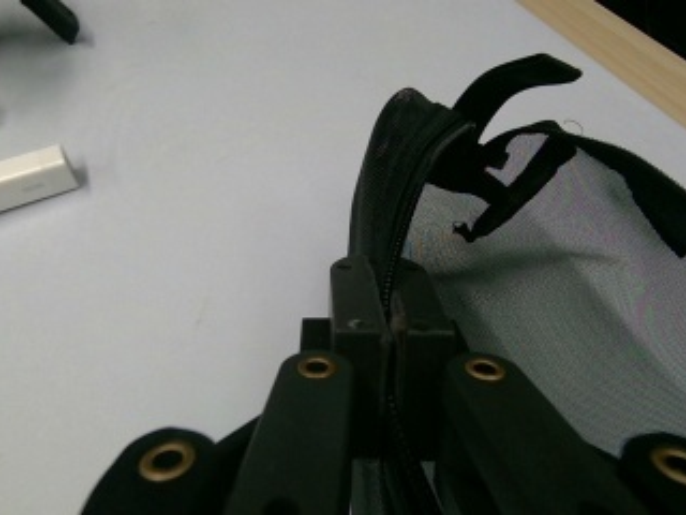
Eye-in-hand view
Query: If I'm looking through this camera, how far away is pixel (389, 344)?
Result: It's about 3.1 in away.
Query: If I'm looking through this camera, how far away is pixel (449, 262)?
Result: It's about 8.8 in away.
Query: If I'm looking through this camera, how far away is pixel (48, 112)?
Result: It's about 11.7 in away.
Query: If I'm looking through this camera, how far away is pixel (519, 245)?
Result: It's about 9.0 in away.
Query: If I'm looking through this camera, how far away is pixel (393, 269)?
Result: It's about 3.8 in away.
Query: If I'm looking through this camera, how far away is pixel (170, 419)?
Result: It's about 7.3 in away.
